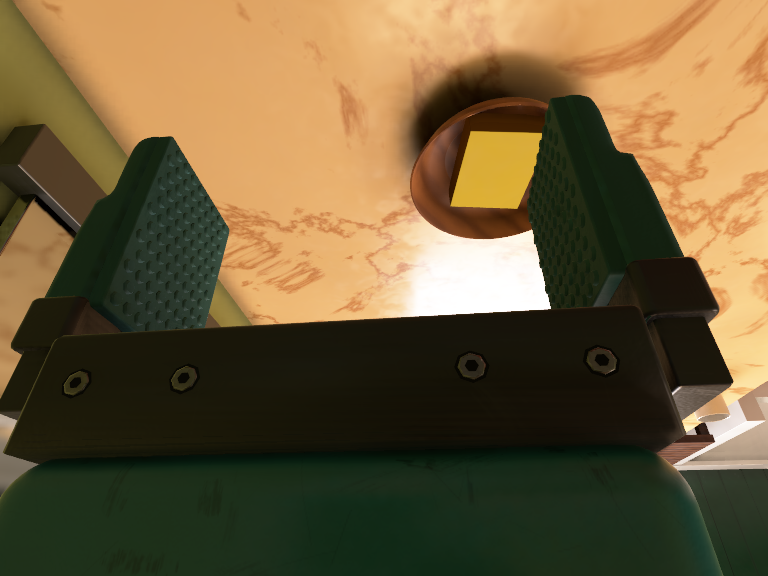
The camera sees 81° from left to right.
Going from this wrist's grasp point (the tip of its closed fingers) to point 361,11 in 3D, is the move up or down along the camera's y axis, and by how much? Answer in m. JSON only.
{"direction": "up", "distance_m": 0.202}

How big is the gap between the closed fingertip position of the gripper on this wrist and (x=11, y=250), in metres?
0.349

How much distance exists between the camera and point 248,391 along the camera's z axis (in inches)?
2.58

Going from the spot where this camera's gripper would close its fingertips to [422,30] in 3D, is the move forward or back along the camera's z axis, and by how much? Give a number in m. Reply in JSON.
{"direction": "forward", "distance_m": 0.263}

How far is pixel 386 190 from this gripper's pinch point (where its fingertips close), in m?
0.431

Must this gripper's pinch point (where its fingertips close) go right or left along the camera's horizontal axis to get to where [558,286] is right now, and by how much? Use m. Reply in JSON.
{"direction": "right", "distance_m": 0.048}

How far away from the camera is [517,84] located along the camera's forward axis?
432 mm

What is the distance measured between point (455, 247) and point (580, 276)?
0.556 metres

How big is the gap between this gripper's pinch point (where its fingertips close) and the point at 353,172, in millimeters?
412

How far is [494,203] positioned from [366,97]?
0.614ft

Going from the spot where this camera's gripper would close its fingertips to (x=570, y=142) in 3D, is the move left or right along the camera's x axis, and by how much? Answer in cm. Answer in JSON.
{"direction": "right", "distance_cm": 4.6}

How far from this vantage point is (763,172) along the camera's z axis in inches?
20.57

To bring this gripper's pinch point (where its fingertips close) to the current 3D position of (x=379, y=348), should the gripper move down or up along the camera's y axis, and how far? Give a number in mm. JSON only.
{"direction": "down", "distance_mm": 42}

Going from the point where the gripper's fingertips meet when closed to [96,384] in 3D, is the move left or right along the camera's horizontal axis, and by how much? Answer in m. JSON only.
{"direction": "left", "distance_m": 0.039}

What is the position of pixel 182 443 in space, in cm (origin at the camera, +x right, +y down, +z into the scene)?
(-2.8, 2.2, 6.2)

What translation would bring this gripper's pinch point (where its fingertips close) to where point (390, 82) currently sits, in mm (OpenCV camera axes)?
(12, -166, 304)

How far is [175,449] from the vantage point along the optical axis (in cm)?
6.2

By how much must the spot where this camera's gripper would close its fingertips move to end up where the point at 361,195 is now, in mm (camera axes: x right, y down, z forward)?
(-22, -83, 429)

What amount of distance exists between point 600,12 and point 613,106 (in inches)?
4.00

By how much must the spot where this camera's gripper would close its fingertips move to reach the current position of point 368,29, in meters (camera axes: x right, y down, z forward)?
(-0.008, -0.193, 0.263)
